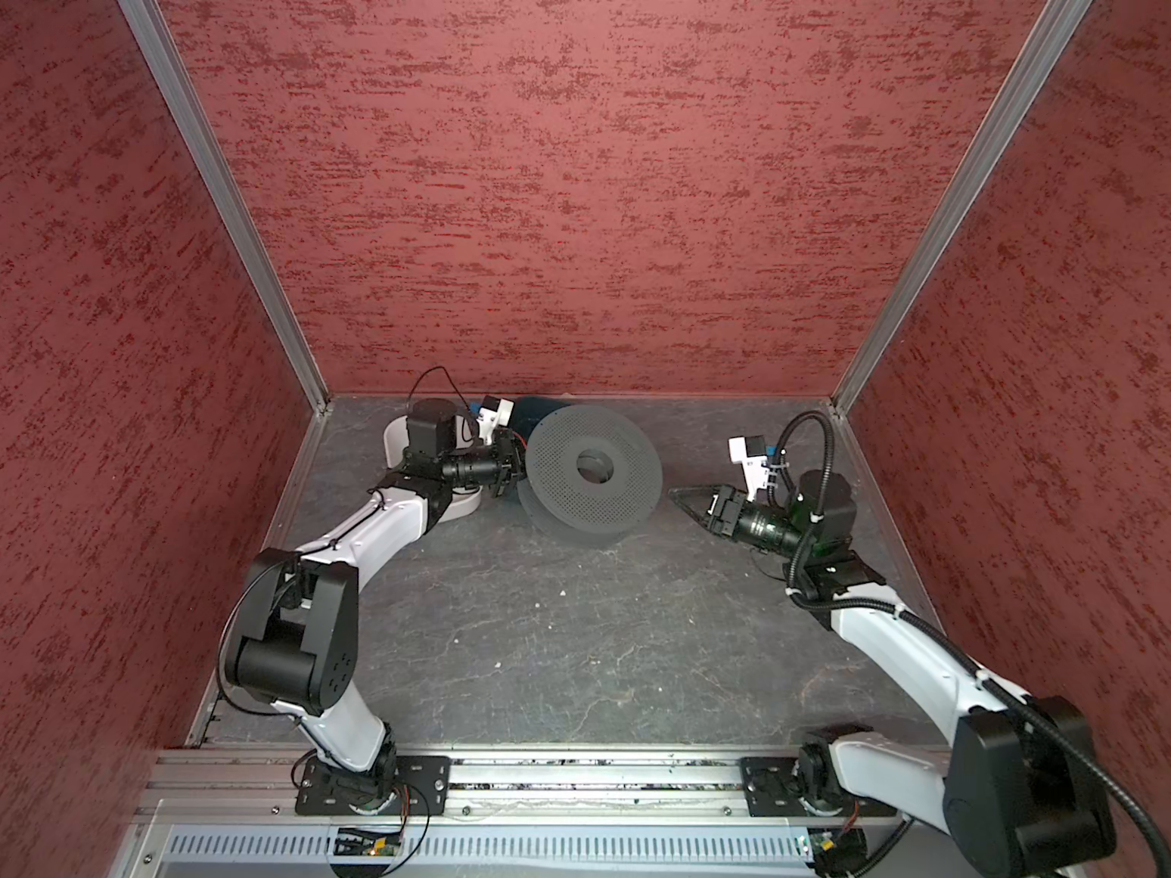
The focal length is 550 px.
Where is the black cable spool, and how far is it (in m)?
(591, 483), 0.744 m
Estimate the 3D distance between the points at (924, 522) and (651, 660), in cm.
58.0
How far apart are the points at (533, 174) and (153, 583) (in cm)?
82.7
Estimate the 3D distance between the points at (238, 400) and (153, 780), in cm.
58.8
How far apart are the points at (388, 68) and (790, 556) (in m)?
0.86
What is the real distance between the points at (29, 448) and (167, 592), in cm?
29.7
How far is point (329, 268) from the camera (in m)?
1.02
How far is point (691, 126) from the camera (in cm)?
81.9
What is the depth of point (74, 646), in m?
0.64
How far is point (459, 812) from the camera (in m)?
0.74
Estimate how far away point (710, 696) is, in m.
0.84
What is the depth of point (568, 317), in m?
1.10
